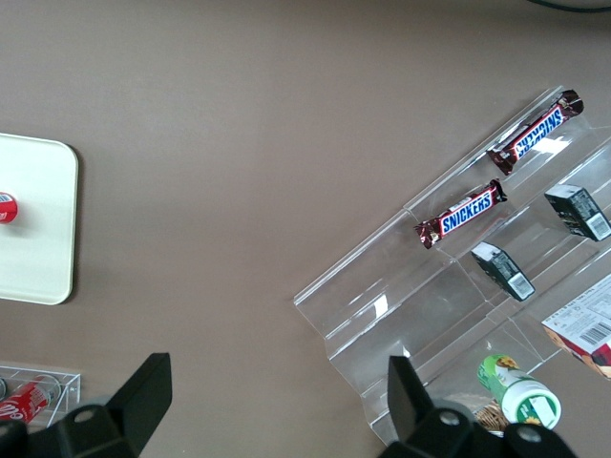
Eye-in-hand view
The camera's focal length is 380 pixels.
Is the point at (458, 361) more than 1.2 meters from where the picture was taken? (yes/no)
no

